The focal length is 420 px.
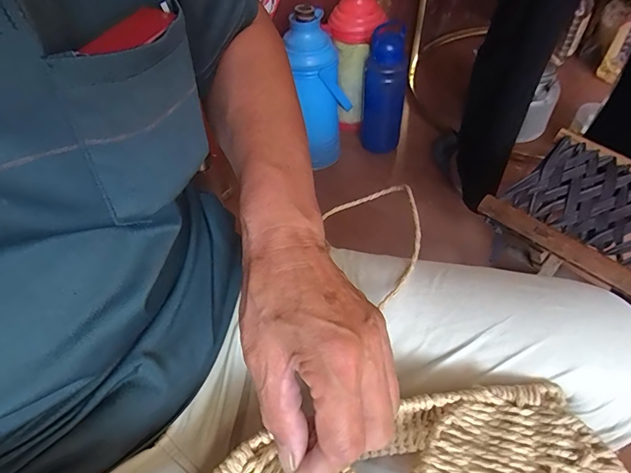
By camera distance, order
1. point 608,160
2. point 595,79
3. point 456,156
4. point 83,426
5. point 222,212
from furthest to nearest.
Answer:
point 595,79 → point 456,156 → point 608,160 → point 222,212 → point 83,426

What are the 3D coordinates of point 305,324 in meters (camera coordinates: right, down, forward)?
(-0.005, 0.048, 0.230)

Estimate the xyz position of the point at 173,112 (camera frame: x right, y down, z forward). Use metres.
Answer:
(-0.079, -0.069, 0.233)

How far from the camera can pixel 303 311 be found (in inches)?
9.23

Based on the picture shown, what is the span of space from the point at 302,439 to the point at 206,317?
120 millimetres

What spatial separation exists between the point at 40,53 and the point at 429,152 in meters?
1.076

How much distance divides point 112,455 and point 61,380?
2.47 inches

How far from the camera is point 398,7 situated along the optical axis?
42.50 inches

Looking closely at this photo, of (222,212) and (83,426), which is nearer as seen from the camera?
(83,426)

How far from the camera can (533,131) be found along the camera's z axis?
1.142m

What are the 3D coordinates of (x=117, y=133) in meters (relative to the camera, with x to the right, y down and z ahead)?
(-0.097, -0.051, 0.205)

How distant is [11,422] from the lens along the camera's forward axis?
225mm

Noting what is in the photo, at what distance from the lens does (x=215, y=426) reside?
326 millimetres

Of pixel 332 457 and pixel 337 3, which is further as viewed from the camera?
pixel 337 3

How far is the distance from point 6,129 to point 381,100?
3.077 ft

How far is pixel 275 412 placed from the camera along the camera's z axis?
0.242 m

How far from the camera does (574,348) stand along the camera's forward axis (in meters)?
0.285

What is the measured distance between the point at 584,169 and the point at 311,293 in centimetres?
60.4

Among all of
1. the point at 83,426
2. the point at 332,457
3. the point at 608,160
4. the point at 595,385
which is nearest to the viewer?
the point at 332,457

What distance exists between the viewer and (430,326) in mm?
319

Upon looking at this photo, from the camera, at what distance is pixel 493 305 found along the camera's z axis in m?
0.312

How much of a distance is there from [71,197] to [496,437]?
0.928ft
